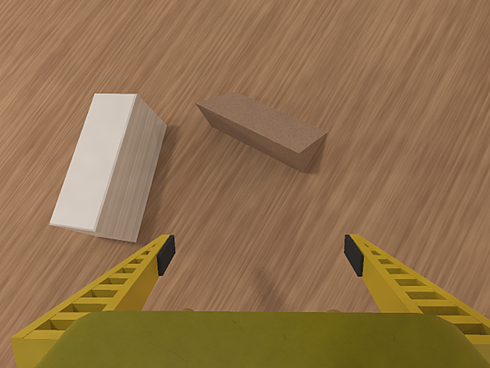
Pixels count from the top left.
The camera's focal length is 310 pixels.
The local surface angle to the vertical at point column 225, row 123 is 0 degrees.
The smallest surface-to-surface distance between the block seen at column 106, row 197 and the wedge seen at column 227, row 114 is 4.5 centimetres.
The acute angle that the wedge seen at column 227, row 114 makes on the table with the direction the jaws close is 33 degrees.
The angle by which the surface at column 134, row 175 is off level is 90 degrees.
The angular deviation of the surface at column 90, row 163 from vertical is 90 degrees.
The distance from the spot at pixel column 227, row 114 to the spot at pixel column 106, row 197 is 10.9 centimetres.
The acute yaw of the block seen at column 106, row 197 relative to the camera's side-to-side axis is 80 degrees.
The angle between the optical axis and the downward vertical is 23 degrees.
